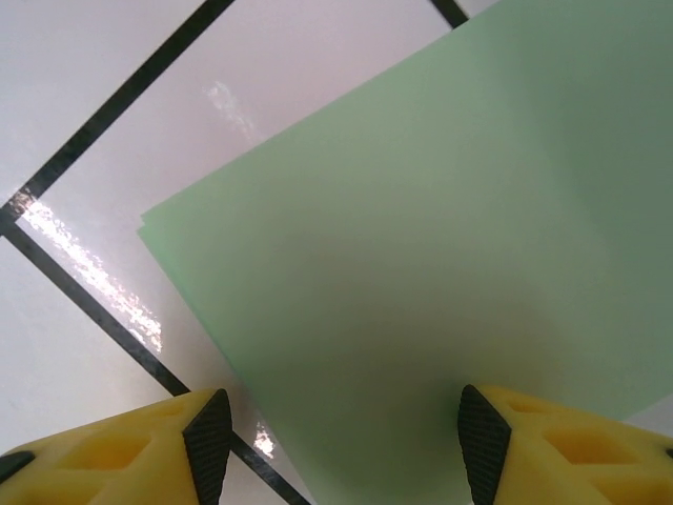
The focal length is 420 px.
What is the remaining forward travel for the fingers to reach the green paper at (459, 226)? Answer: 1.7 centimeters ahead.
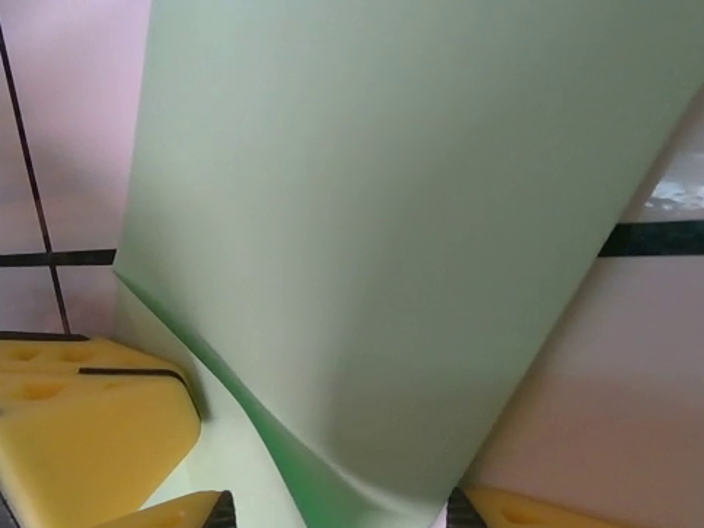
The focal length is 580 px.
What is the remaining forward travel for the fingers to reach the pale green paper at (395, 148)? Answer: 1.8 centimeters ahead.
